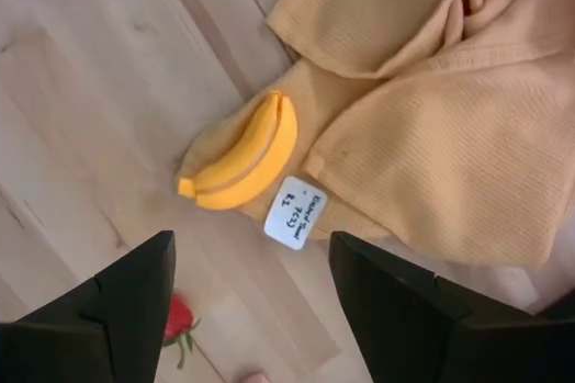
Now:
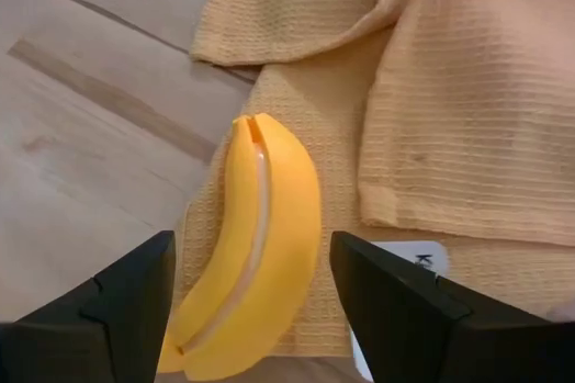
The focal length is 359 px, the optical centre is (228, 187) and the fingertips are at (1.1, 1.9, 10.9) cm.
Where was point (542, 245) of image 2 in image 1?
[364, 214]
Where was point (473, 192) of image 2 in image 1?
[355, 180]
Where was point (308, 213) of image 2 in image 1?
[282, 159]
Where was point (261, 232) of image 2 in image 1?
[259, 156]
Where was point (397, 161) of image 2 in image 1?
[334, 149]
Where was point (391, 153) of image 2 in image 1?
[334, 143]
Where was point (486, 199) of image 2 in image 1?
[358, 186]
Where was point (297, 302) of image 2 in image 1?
[256, 193]
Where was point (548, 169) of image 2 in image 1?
[389, 186]
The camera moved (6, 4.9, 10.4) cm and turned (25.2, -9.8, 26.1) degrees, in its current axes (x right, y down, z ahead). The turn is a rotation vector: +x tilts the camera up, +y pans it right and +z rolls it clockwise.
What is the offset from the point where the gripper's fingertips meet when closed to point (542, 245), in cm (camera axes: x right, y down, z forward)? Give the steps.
Match in image 1: (364, 214)
Lens distortion: small
With the camera's turn undone = (364, 214) rotated by (-25.2, 9.8, -26.1) degrees = (495, 298)
Shift in y = 298 - 245 = 53 px
Pixels from centre = 298 - 187 = 111 px
Depth = (focal length · move down - pixels from centre · move ahead) / shift = (359 · 4.9 - 111 · 10.4) / 53 = (1759.1 - 1154.4) / 53 = 604.7 / 53 = 11.4 cm
Right of the camera = (x - centre x) · depth / focal length = (542 - 228) · 11.4 / 359 = 10.0 cm
Down from the camera = (y - centre y) · depth / focal length = (245 - 187) · 11.4 / 359 = 1.8 cm
Offset = (right, down, depth) - fingertips = (10.0, 1.8, 11.4) - (1.1, 1.9, 10.9) = (8.9, -0.1, 0.5) cm
Would the fingertips close on that exact spot? no
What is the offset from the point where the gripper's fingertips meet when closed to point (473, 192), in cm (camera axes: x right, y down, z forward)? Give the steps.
Match in image 1: (355, 180)
Lens distortion: small
With the camera's turn undone = (355, 180) rotated by (-25.2, 9.8, -26.1) degrees = (457, 266)
Shift in y = 266 - 192 = 74 px
Pixels from centre = 266 - 187 = 79 px
Depth = (focal length · move down - pixels from centre · move ahead) / shift = (359 · 4.9 - 79 · 10.4) / 74 = (1759.1 - 821.6) / 74 = 937.5 / 74 = 12.7 cm
Right of the camera = (x - centre x) · depth / focal length = (473 - 228) · 12.7 / 359 = 8.7 cm
Down from the camera = (y - centre y) · depth / focal length = (192 - 187) · 12.7 / 359 = 0.2 cm
Offset = (right, down, depth) - fingertips = (8.7, 0.2, 12.7) - (1.1, 1.9, 10.9) = (7.6, -1.7, 1.8) cm
Would the fingertips close on that exact spot? no
